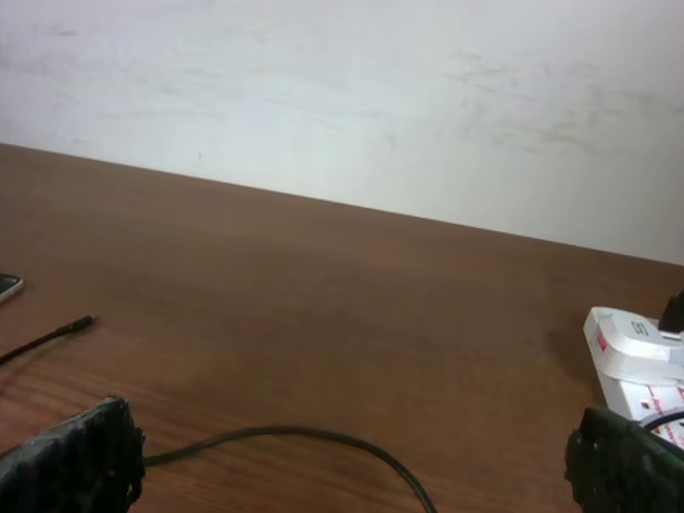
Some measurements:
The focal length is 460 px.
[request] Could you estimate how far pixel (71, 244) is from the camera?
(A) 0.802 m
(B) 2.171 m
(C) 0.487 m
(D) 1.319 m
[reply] C
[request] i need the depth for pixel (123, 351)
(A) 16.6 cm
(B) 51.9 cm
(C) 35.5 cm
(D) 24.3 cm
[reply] C
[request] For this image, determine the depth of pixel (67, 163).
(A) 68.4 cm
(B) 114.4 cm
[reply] A
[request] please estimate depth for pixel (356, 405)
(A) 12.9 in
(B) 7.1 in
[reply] A
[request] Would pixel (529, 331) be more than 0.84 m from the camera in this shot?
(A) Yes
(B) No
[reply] B
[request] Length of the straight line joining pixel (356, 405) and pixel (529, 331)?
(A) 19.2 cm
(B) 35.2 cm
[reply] A
